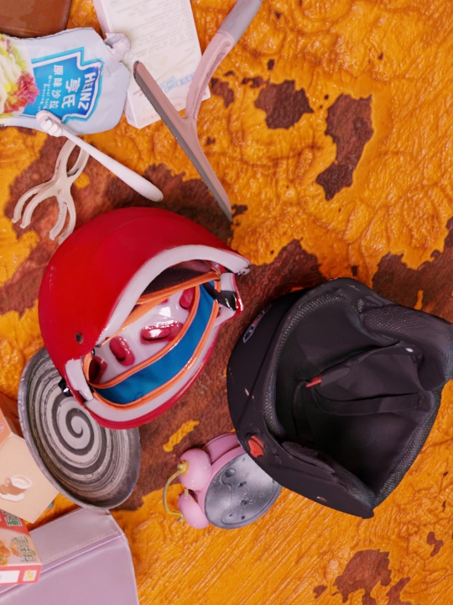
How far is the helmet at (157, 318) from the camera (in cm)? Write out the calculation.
Edge pixels: (196, 223), (76, 402)
Real span across the line of sight: about 21.3 cm
Apparent span = sqrt((196 - 76)^2 + (402 - 223)^2) = 216 px
Focal length: about 770 px
Distance = focal length * real span / apparent span = 770 * 21.3 / 216 = 75.9 cm
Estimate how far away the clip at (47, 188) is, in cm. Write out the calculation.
Edge pixels: (84, 150), (25, 227)
Real span across the line of sight: about 9.3 cm
Apparent span = sqrt((84 - 25)^2 + (227 - 150)^2) = 97 px
Distance = focal length * real span / apparent span = 770 * 9.3 / 97 = 73.8 cm
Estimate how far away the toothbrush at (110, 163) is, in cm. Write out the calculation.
Edge pixels: (36, 114), (160, 200)
Real span across the line of sight: about 14.4 cm
Apparent span = sqrt((160 - 36)^2 + (200 - 114)^2) = 151 px
Distance = focal length * real span / apparent span = 770 * 14.4 / 151 = 73.4 cm
